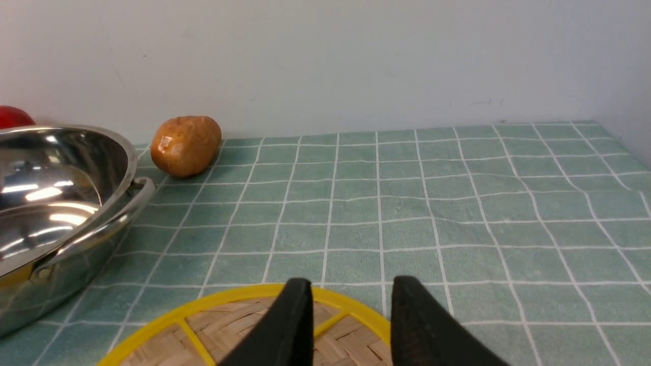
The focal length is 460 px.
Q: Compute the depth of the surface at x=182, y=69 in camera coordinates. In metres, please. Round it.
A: It's roughly 0.55 metres from the lens.
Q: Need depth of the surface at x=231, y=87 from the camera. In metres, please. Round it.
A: 0.56 metres or so.
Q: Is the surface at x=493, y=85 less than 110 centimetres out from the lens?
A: yes
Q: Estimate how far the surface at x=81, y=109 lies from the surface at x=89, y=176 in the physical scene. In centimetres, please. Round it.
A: They're about 16 centimetres apart.
